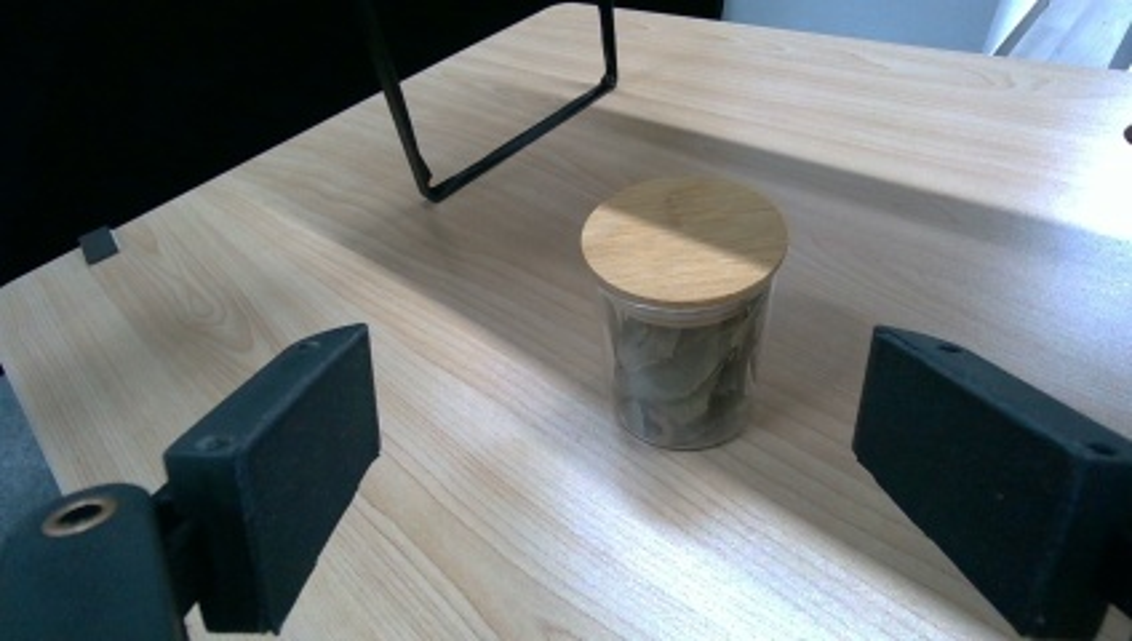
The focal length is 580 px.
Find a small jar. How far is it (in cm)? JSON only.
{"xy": [687, 313], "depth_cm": 17.7}
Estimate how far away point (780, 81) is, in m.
0.442
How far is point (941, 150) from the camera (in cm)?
34.9
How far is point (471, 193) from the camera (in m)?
0.390
